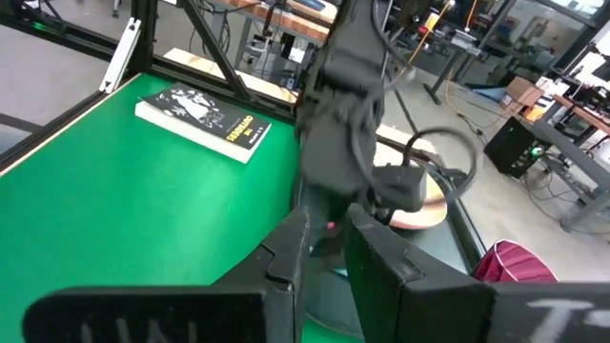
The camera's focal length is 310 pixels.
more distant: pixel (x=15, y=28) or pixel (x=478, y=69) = pixel (x=478, y=69)
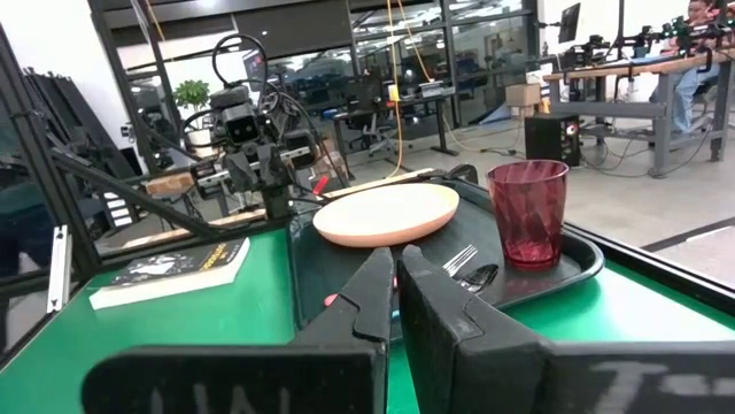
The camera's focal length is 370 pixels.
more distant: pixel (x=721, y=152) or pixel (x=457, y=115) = pixel (x=457, y=115)
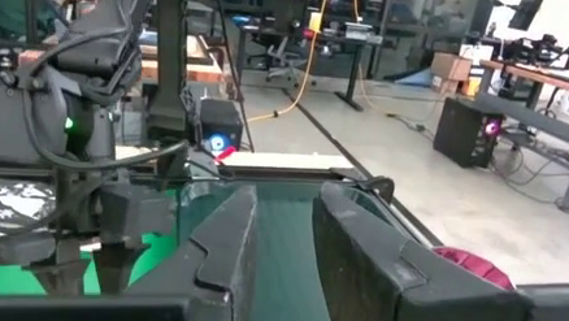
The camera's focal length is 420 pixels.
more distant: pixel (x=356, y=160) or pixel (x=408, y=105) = pixel (x=408, y=105)
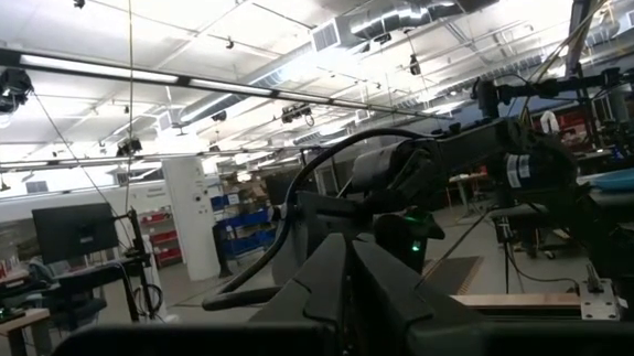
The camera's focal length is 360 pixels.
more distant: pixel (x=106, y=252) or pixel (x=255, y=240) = pixel (x=255, y=240)
